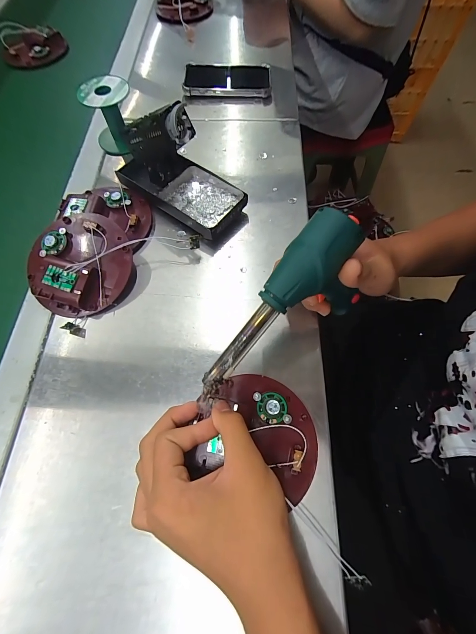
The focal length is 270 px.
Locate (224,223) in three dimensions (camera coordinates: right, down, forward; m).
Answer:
(-0.016, -0.115, 0.331)

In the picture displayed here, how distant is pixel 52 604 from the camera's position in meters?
0.206

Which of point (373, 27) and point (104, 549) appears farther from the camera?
point (373, 27)

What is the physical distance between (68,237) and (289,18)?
787 mm

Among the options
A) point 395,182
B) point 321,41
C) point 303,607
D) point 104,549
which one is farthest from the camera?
point 395,182

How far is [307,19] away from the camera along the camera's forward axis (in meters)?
0.633

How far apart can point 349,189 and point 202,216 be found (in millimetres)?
1275

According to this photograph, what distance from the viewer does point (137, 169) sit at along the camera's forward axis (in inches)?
14.25

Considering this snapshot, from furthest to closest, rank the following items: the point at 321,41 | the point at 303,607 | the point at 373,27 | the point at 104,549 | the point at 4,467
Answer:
the point at 321,41, the point at 373,27, the point at 4,467, the point at 104,549, the point at 303,607

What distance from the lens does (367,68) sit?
671mm

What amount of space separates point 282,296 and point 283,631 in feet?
0.646

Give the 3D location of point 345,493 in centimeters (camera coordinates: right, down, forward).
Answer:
(14.6, 24.1, 36.6)

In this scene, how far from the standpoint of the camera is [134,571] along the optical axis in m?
0.214

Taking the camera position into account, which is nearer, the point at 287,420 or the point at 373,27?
the point at 287,420

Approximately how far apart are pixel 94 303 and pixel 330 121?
0.825 meters

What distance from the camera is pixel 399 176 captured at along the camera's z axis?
1621mm

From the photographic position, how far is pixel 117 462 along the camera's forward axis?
0.246 m

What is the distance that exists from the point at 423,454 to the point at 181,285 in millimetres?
321

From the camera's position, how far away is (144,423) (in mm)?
259

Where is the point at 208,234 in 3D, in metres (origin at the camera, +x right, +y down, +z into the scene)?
(-0.036, -0.100, 0.325)

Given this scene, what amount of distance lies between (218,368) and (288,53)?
95.3cm

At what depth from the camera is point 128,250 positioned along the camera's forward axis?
31.0 centimetres

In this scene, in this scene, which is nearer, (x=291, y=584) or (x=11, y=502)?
(x=291, y=584)
